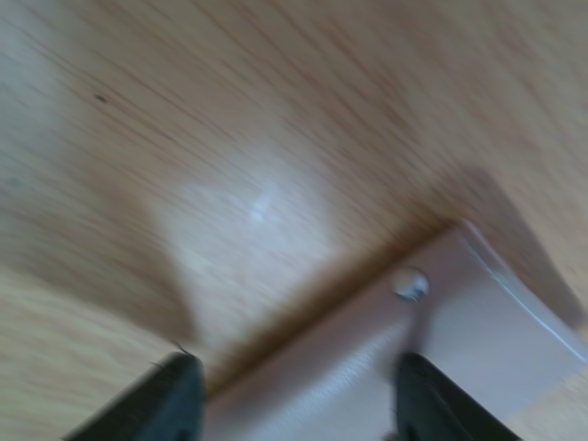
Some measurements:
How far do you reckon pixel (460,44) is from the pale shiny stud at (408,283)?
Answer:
Around 4.6 cm.
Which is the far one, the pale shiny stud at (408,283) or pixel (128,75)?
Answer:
The pale shiny stud at (408,283).
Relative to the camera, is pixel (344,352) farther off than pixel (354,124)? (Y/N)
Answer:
Y.
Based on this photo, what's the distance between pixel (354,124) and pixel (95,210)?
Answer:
Around 4.7 cm.
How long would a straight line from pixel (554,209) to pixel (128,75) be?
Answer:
Around 8.9 cm.
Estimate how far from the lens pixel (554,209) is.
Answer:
Around 9.3 cm.
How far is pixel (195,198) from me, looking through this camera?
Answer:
Around 7.6 cm.
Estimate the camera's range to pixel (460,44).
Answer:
Around 6.6 cm.
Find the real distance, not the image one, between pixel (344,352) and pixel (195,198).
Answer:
Around 4.6 cm.
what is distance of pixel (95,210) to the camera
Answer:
Around 7.4 cm.
